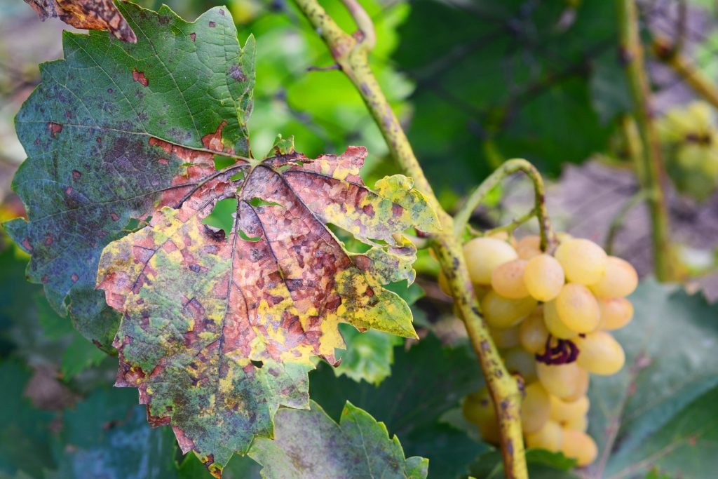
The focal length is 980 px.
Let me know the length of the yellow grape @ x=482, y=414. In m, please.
0.029 m
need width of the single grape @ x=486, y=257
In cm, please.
2.3 cm
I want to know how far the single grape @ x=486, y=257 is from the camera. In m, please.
0.477 m
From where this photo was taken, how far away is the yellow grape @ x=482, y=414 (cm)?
51.8 cm
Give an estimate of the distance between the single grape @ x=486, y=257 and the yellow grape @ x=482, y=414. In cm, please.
9.3 cm
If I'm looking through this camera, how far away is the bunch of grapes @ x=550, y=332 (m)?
0.485 m
